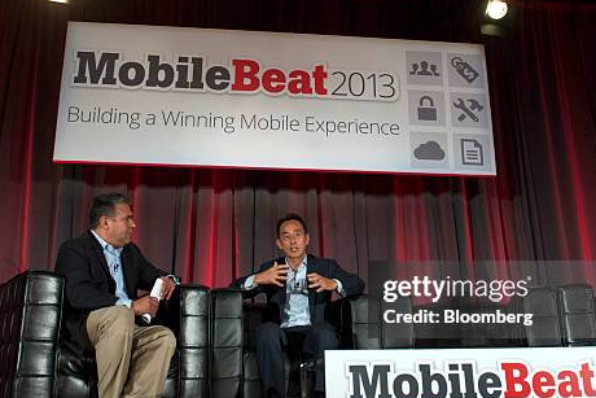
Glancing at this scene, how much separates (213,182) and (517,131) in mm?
1871

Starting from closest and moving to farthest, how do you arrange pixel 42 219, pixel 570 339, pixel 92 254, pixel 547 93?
pixel 570 339 → pixel 92 254 → pixel 42 219 → pixel 547 93

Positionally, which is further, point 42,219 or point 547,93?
point 547,93

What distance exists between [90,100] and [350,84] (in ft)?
4.60

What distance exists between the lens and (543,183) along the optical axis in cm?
374

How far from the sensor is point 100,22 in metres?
3.43

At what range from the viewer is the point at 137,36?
135 inches

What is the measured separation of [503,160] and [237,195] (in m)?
1.62

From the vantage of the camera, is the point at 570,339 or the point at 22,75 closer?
the point at 570,339

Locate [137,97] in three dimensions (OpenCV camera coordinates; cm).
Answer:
(-85, -54, 330)

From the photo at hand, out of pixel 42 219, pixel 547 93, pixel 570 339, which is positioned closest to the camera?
pixel 570 339

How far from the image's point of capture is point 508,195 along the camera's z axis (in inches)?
146

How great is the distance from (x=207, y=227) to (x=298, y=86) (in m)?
0.92

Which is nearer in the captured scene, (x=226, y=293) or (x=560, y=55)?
(x=226, y=293)

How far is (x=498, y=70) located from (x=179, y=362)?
278 cm

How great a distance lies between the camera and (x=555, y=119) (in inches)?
152

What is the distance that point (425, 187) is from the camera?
365cm

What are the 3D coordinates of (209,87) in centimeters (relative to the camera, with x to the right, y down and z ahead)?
(-48, -60, 339)

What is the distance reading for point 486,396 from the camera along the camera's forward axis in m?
1.33

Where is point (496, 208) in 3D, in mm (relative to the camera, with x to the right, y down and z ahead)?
(1172, 54, 3664)

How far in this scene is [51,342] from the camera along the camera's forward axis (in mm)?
2004

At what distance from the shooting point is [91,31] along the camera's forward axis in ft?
11.1

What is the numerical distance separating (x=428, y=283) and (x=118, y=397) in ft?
5.79
